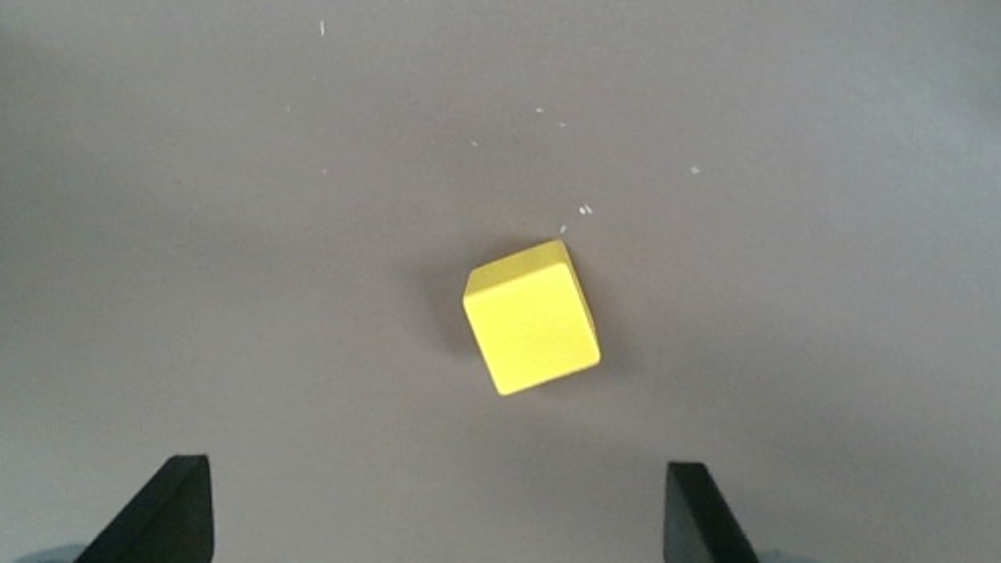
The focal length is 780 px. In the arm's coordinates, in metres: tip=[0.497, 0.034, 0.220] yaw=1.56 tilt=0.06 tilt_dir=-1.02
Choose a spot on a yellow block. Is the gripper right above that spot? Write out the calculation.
Yellow block: at (524, 300)
Spot straight below the gripper: (491, 258)
Error right in the image ~ 0.016 m
Error up in the image ~ -0.010 m
Image right, in the arm's axes = (cos(yaw), sin(yaw)) = (cos(1.56), sin(1.56)) = (0.011, 1.000)
Image up, in the arm's axes = (-sin(yaw), cos(yaw)) = (-1.000, 0.011)
Move = error right * image right + error up * image up = 0.016 * (0.011, 1.000) + (-0.010) * (-1.000, 0.011) = (0.010, 0.016) m
New position = tip + move = (0.497, 0.034) + (0.010, 0.016) = (0.507, 0.050) m
Length of the move = sqrt(0.010**2 + 0.016**2) = 0.019 m
Lined up (within 0.02 m)? 0.019 < 0.02, so yes
